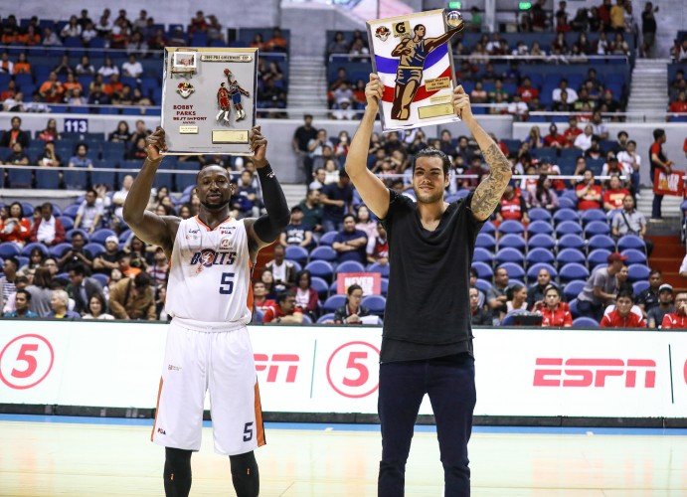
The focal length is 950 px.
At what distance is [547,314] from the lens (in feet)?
40.4

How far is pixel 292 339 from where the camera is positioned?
36.8ft

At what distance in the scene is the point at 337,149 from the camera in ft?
64.6

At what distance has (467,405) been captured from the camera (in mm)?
4801

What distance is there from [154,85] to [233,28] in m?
3.78

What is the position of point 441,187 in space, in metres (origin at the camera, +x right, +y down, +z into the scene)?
(0.52, -0.33, 5.07)

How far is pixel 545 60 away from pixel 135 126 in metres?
10.3

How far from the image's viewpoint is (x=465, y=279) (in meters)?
4.98

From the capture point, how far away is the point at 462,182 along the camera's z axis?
1900cm

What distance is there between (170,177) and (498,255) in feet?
25.0

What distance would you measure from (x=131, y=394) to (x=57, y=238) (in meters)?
6.59

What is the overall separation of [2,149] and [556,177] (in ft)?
37.9

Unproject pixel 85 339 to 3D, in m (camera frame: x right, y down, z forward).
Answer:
(-3.09, 1.09, 11.44)

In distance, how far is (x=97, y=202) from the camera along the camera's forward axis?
17.8 metres

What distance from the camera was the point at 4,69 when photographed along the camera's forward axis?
23719mm

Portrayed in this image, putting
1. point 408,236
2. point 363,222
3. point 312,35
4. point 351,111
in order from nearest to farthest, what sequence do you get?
point 408,236
point 363,222
point 351,111
point 312,35

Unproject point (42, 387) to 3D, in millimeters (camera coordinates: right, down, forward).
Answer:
(-3594, 1655, 11359)

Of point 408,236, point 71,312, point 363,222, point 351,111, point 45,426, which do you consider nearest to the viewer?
point 408,236

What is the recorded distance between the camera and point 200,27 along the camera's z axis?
25.7 metres

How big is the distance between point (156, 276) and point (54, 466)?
7.12m

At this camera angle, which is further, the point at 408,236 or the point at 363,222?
the point at 363,222

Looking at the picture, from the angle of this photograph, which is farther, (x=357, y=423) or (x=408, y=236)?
(x=357, y=423)
